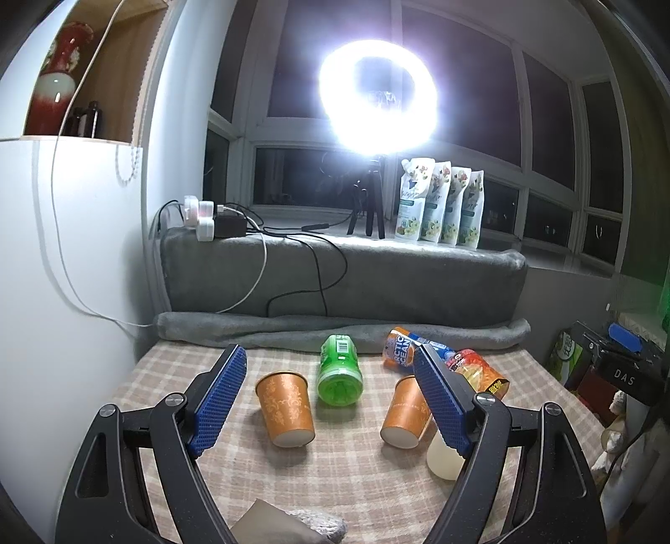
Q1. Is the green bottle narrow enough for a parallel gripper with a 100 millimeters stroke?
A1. Yes

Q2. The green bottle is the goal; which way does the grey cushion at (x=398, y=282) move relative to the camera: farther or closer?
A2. Closer

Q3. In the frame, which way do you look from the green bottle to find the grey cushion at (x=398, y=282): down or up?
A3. Up

